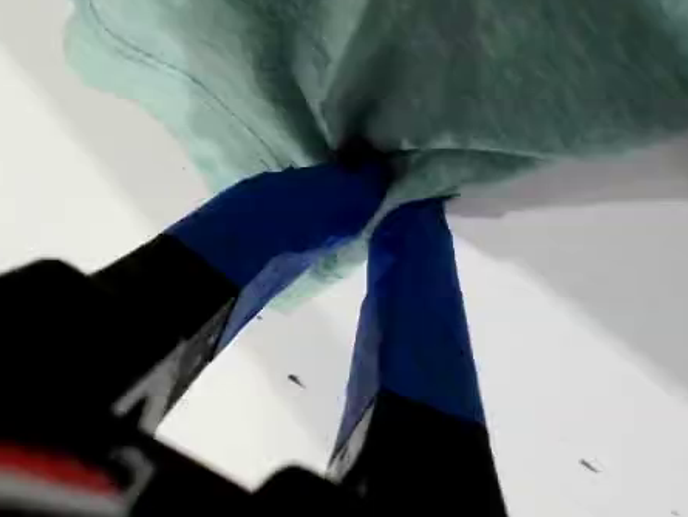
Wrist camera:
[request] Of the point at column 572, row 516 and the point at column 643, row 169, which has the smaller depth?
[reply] point at column 643, row 169
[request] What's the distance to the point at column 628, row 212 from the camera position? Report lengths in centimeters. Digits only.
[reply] 12.8
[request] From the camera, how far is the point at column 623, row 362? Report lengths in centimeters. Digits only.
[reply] 14.5
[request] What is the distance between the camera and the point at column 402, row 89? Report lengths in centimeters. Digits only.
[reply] 13.1
